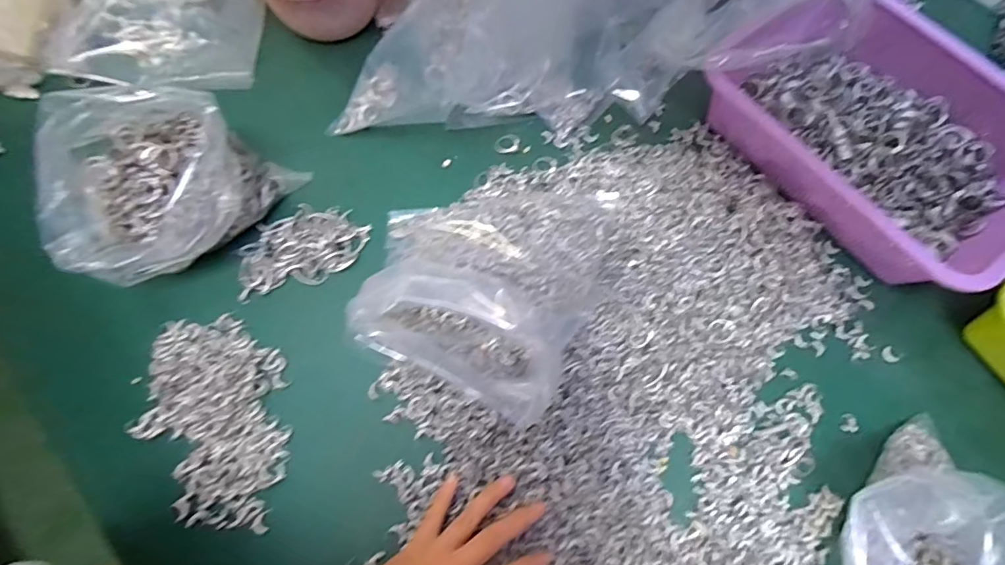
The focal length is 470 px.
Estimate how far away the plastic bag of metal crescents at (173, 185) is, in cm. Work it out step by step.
Edge pixels: (35, 177), (312, 177)
Physical span ≈ 23.3 cm
Apparent span = 312 − 35 = 277 px
Distance from the camera = focal length × physical span / apparent span = 470 × 23.3 / 277 = 39.5 cm
